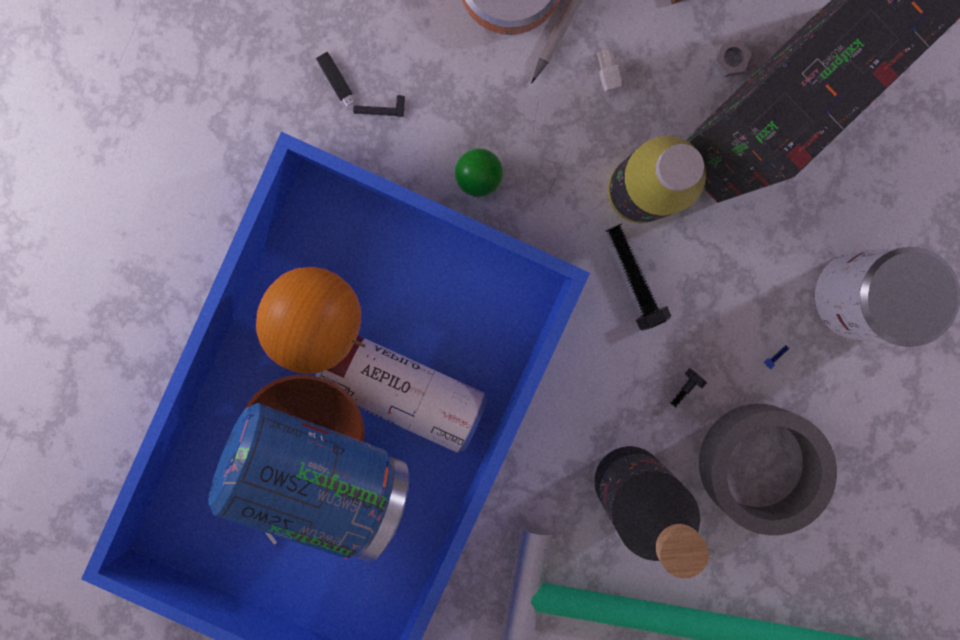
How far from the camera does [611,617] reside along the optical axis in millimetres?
836

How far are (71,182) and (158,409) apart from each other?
21.8cm

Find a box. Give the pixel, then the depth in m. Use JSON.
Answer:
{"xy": [814, 90], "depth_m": 0.638}

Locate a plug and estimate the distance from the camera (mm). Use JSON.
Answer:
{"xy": [609, 70], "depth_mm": 833}

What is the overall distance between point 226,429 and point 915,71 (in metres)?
0.651

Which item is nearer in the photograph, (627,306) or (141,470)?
(141,470)

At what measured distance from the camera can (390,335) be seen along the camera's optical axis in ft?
2.786

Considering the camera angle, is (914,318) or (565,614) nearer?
(914,318)

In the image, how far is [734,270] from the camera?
850 millimetres

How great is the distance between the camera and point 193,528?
0.855 metres

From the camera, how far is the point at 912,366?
85.3 centimetres

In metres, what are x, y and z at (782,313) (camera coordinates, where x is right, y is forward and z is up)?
(0.255, 0.852, 0.005)

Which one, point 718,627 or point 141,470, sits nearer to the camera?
point 141,470

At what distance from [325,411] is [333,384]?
4.3cm

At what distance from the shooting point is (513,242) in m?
0.775

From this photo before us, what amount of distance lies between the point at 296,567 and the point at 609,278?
360mm

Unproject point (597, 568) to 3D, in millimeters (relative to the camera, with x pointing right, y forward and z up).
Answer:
(100, 860, -211)

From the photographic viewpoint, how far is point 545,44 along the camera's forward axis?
836 millimetres

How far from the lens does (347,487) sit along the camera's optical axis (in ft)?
2.355
